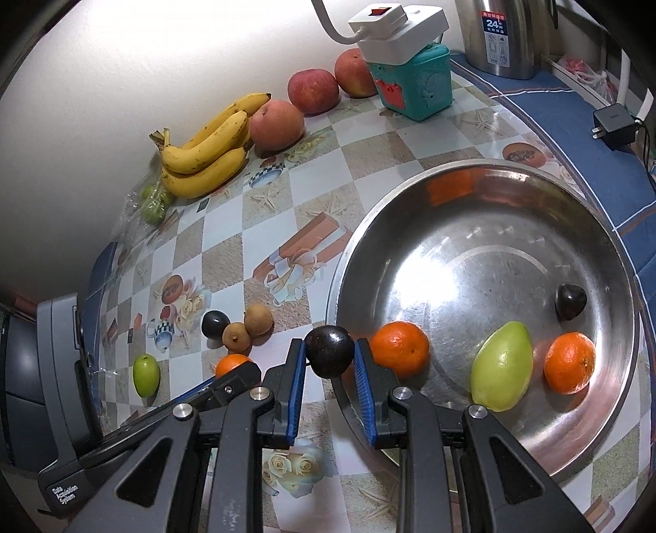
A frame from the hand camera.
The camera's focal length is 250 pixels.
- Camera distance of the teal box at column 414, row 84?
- 19 centimetres
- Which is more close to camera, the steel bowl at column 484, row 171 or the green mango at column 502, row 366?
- the green mango
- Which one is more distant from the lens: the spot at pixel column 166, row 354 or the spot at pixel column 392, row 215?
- the spot at pixel column 166, row 354
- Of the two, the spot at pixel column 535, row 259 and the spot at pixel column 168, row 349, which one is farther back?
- the spot at pixel column 168, row 349
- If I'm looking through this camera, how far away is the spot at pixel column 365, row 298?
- 17 centimetres
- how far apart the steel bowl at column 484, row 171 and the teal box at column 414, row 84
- 13 centimetres
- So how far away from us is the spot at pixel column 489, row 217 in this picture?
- 17 centimetres
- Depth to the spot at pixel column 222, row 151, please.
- 30 centimetres
